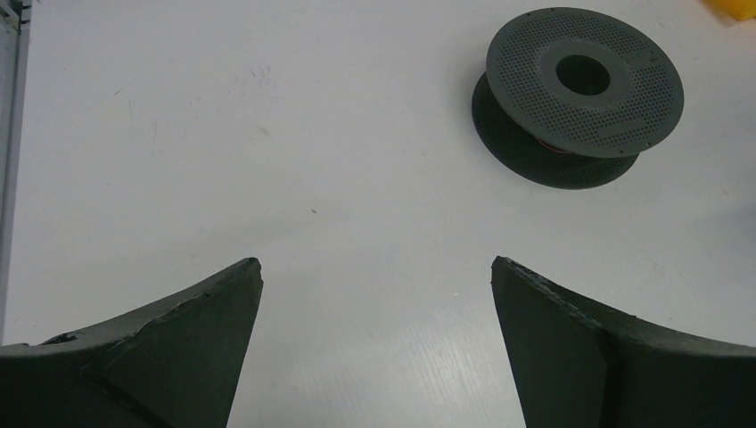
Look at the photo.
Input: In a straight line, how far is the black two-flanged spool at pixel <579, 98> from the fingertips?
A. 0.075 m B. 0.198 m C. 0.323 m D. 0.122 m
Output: C
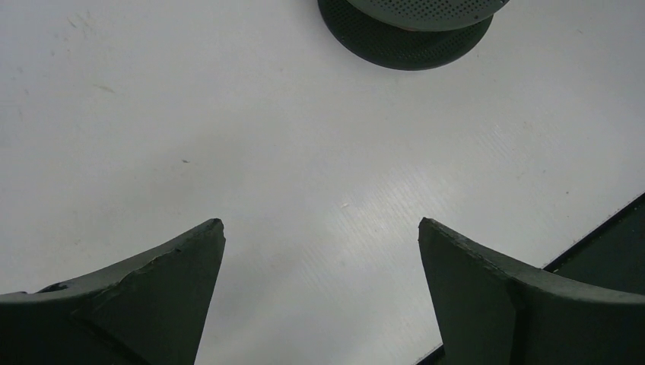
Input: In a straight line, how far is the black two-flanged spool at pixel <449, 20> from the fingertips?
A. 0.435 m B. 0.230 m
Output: B
